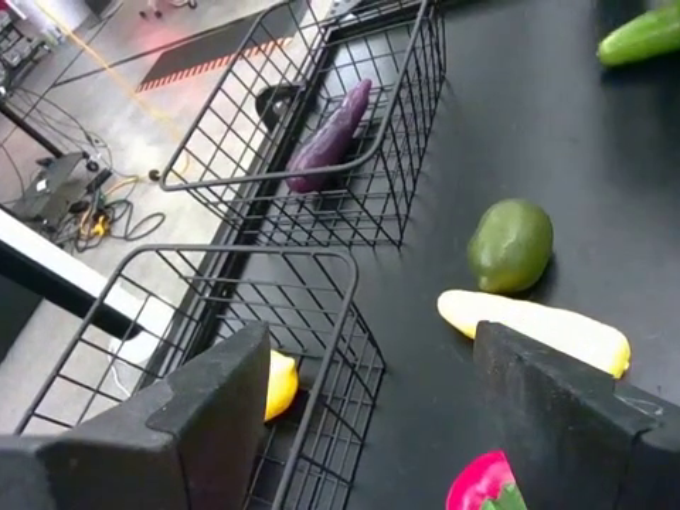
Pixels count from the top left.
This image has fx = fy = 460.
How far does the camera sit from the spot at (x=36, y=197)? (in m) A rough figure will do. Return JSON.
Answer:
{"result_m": 2.94}
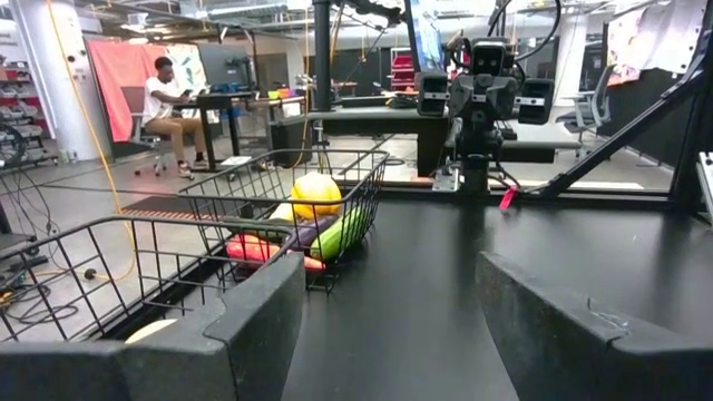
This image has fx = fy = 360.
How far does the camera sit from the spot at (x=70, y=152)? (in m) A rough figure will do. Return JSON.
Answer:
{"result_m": 5.25}
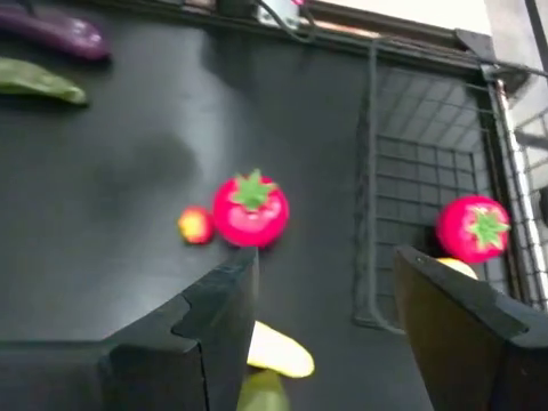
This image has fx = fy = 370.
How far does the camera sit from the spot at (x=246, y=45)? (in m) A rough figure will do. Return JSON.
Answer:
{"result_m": 0.49}
